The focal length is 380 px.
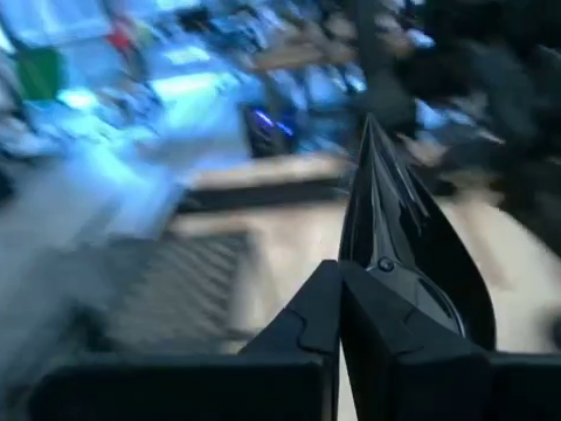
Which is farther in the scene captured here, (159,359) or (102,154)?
(102,154)

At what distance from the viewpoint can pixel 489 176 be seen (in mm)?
268

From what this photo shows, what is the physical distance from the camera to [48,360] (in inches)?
10.65

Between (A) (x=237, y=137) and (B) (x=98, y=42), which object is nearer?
(A) (x=237, y=137)

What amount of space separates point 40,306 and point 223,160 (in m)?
2.783

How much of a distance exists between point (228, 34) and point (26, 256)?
2.890m

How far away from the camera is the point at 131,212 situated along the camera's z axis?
2.639 meters

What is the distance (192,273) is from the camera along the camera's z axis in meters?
0.315

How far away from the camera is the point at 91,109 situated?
4092 millimetres

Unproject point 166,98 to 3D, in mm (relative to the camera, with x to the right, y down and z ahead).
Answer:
(-1257, -1239, 4299)

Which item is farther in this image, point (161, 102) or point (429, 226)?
point (161, 102)

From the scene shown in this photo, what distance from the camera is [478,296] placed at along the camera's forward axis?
0.129 meters

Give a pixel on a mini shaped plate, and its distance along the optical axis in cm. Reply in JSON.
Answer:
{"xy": [414, 250], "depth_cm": 13.0}

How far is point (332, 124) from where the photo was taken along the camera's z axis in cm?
276.0

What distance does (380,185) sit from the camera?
0.433 ft

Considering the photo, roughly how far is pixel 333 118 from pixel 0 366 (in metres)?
2.689

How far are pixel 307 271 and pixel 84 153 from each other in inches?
155.31

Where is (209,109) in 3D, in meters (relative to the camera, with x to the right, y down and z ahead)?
(-0.778, -1.122, 4.276)
